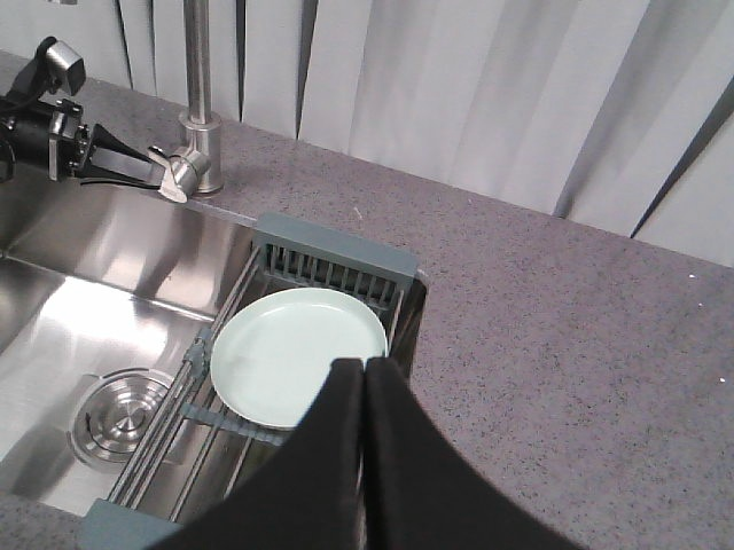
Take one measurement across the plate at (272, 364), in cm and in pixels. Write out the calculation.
Physical size ≈ 17.6 cm
Endpoints: (225, 402), (355, 299)
Size in the image = sqrt((355 - 225)^2 + (402 - 299)^2) = 166 px
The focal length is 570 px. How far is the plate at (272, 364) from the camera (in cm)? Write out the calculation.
Distance = focal length * physical size / size in the image = 570 * 17.6 / 166 = 60.4 cm
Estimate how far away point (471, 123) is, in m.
0.706
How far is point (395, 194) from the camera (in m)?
0.735
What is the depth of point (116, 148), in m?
0.531
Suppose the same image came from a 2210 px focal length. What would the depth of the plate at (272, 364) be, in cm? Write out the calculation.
Distance = focal length * physical size / size in the image = 2210 * 17.6 / 166 = 234.3 cm
